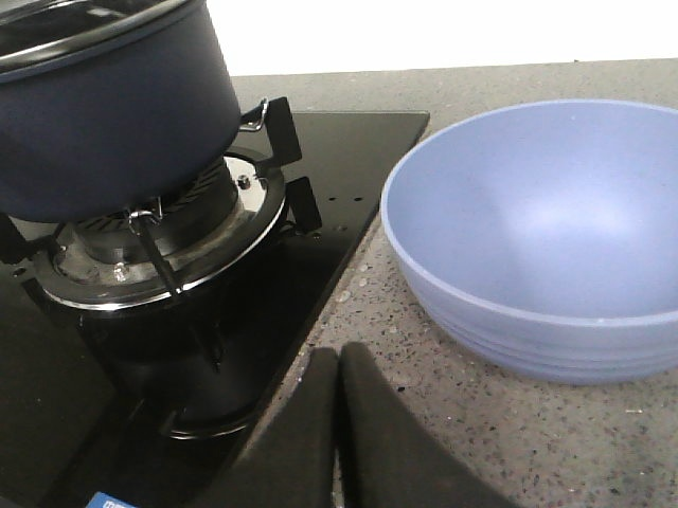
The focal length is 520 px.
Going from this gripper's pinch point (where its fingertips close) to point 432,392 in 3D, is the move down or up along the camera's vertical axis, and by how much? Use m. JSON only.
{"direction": "down", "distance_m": 0.034}

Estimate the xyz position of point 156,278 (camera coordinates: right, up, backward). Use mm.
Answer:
(-112, -21, -312)

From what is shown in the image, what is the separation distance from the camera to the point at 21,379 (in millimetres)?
280

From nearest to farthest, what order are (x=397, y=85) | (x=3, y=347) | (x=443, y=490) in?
(x=443, y=490) → (x=3, y=347) → (x=397, y=85)

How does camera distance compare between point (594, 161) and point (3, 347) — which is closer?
point (594, 161)

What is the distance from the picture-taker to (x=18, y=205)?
0.907 ft

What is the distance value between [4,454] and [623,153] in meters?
0.325

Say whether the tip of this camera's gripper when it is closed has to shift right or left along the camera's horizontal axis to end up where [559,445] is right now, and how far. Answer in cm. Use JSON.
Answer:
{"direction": "right", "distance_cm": 8.3}

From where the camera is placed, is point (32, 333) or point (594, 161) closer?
point (594, 161)

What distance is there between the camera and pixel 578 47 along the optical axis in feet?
1.524

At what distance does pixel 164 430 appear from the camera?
0.782ft

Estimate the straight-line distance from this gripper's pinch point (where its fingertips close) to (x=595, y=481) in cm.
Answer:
12.8

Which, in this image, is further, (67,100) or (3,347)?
(3,347)

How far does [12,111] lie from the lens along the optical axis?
237 millimetres

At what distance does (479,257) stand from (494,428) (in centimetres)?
9.2

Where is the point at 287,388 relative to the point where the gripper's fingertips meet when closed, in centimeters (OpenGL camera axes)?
(-2.7, -3.8, -13.0)

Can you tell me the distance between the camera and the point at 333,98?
506 millimetres

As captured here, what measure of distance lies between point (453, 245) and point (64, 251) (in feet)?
0.856

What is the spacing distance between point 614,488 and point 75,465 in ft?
0.723

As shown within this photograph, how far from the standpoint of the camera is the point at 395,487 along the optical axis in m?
0.064

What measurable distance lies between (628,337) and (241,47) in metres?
0.528

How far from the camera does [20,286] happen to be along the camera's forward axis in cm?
35.0

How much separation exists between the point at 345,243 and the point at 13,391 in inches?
7.71

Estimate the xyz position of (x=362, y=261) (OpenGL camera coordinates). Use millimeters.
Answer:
(12, -11, -310)

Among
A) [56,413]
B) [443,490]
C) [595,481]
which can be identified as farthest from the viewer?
[56,413]

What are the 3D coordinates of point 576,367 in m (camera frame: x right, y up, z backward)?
(0.077, -0.041, -0.172)

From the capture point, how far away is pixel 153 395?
256 mm
